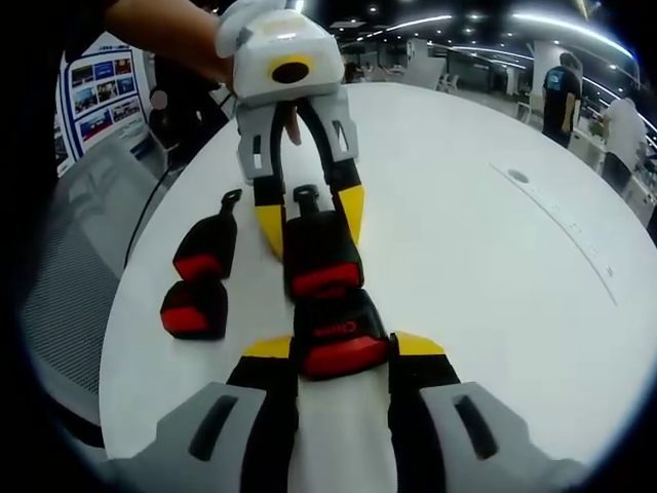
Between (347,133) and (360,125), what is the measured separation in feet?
1.052

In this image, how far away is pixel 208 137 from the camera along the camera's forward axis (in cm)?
106.5

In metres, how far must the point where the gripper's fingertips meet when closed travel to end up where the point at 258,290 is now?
0.076

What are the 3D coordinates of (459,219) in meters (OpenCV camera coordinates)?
(0.123, -0.024, 0.188)

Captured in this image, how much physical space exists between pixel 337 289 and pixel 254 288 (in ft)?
0.231

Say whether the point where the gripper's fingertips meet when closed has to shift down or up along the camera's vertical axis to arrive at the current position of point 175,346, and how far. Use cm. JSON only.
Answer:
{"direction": "down", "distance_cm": 2.1}

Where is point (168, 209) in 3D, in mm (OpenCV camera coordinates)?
(-280, -58, 285)

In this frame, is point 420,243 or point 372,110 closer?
point 420,243

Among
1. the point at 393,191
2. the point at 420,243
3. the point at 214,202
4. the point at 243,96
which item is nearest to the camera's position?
the point at 243,96

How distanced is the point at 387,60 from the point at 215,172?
20.916 ft

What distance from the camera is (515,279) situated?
0.131m

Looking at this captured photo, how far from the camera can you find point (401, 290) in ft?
0.475

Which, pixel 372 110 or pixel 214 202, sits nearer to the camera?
pixel 214 202

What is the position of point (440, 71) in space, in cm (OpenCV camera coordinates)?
(70.0, -113.2, 96.1)

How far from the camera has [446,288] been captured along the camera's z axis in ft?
0.459

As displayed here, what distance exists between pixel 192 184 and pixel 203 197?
9.4 centimetres

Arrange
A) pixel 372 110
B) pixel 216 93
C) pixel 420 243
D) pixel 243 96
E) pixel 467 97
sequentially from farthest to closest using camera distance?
pixel 467 97 > pixel 216 93 > pixel 372 110 > pixel 420 243 > pixel 243 96

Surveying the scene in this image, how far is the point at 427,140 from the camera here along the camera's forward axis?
1.132 feet

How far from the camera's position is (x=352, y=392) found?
0.101 m

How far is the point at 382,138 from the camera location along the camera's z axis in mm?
361

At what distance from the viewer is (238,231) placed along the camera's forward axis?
21.2 cm

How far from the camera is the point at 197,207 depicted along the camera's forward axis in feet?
0.869

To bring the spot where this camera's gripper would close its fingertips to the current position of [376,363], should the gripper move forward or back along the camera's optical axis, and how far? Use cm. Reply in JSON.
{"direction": "back", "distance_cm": 2.1}

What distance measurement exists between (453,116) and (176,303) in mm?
735

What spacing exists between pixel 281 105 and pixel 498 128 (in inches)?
25.38

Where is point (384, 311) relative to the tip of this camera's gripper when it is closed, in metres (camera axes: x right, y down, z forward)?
(0.029, -0.017, 0.010)

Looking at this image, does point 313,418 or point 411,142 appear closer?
point 313,418
